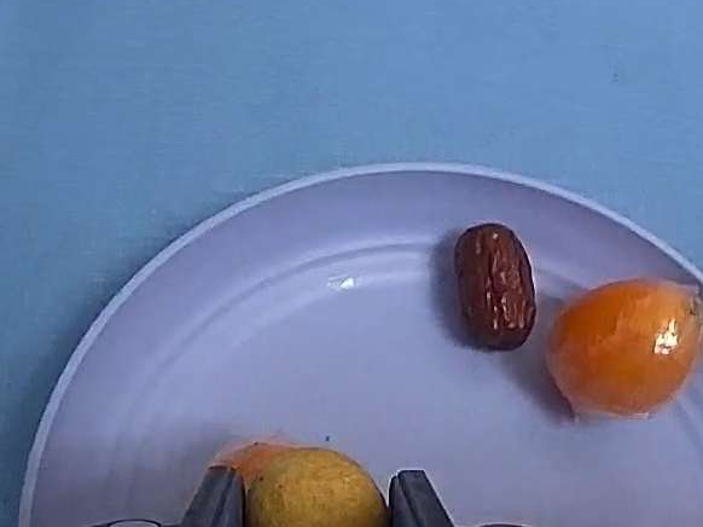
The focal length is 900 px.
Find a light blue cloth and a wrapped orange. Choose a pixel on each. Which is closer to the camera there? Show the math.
Light blue cloth: at (301, 46), depth ≈ 28.2 cm
Wrapped orange: at (627, 363), depth ≈ 20.5 cm
Comparison: 20.5 < 28.2
Closer to the camera: wrapped orange
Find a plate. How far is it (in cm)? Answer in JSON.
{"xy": [156, 336], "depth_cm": 21.0}
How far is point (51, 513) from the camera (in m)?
0.182
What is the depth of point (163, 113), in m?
0.262
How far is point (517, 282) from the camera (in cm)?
22.5
